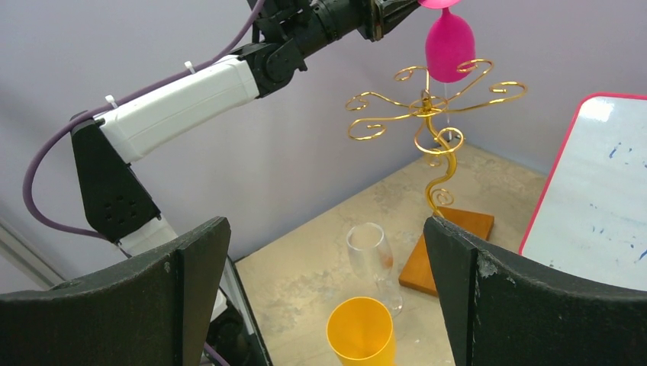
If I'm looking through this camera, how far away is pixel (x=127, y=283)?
3.0 inches.
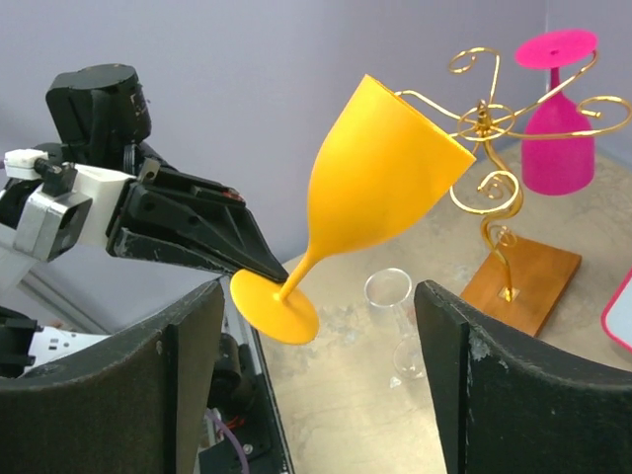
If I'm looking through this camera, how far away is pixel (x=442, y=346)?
4.6 inches.
